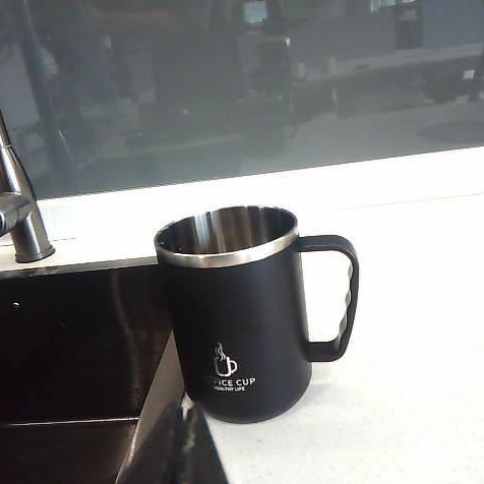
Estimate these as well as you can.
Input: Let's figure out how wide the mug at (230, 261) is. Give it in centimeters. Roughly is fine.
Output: Approx. 11 centimeters.
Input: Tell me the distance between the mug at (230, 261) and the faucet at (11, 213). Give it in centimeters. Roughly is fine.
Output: Approx. 40 centimeters.
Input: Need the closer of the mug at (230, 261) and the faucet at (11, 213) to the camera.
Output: The mug.
